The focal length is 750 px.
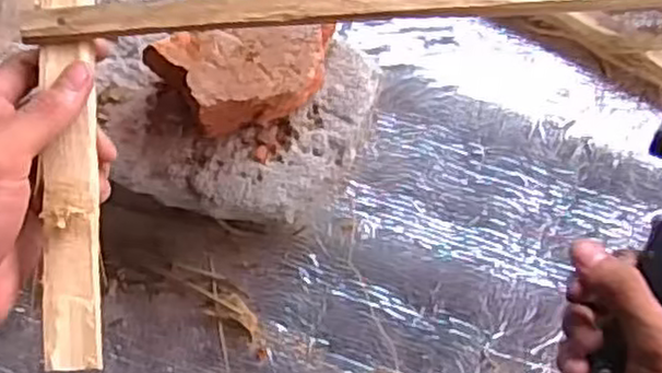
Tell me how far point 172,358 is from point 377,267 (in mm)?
160

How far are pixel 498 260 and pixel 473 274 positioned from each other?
0.019 metres

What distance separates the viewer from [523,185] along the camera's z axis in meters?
0.528

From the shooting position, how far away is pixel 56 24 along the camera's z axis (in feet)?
1.186

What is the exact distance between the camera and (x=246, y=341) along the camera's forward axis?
1.719 feet

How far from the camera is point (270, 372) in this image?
525 millimetres

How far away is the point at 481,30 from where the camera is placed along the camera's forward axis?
551 mm

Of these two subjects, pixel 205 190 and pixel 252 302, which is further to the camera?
pixel 252 302

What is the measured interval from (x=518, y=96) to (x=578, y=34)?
2.35 inches

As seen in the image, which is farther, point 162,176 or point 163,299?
point 163,299

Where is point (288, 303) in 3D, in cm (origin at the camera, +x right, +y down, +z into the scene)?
(-3.0, 8.3, 53.2)

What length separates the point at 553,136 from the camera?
1.724ft

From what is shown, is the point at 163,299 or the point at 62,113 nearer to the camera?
the point at 62,113

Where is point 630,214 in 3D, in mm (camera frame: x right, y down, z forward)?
(202, 20, 518)

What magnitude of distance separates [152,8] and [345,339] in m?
0.269

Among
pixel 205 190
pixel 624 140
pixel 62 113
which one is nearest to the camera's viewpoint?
pixel 62 113

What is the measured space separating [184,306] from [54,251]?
0.197 metres

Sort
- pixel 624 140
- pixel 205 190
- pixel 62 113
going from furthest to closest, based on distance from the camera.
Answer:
pixel 624 140, pixel 205 190, pixel 62 113

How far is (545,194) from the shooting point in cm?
52.6

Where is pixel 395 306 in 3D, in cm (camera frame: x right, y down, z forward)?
(4.5, 8.4, 52.4)

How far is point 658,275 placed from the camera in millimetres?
395

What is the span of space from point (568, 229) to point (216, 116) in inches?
10.21

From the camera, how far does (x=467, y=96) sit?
53.7cm
